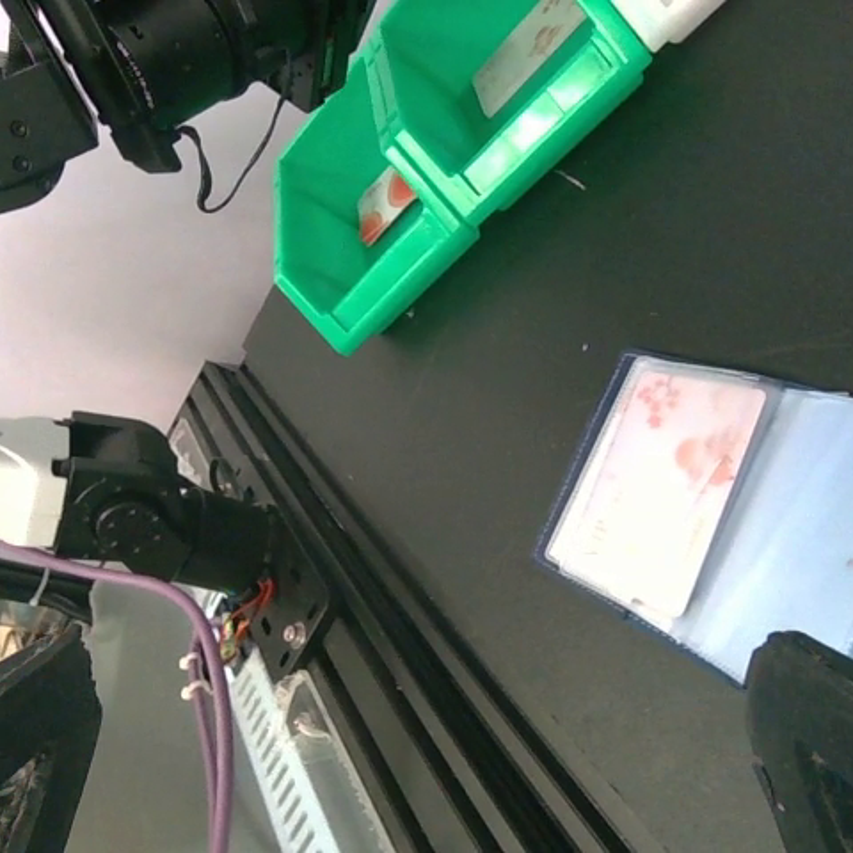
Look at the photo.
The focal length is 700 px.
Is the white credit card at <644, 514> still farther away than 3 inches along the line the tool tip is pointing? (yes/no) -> Yes
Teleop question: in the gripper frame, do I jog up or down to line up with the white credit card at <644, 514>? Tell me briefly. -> Shift down.
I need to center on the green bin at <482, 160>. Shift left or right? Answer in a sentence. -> For alignment with the green bin at <482, 160>, the direction of travel is right.
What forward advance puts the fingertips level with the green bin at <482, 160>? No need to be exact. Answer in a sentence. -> Along the gripper's pointing direction, the green bin at <482, 160> lies ahead of the fingertips by 0.33 meters.
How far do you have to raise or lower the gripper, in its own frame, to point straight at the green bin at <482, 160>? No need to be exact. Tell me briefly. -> It's 0.04 meters up in the gripper's frame.
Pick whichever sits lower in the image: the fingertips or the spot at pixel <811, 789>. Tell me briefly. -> The spot at pixel <811, 789> is lower in the image.
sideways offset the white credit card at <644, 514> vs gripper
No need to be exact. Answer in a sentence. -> Seen from the wrist camera, the white credit card at <644, 514> is offset from the fingertips by 0.09 meters to the right.
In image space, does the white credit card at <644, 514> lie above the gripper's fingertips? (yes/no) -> Yes.
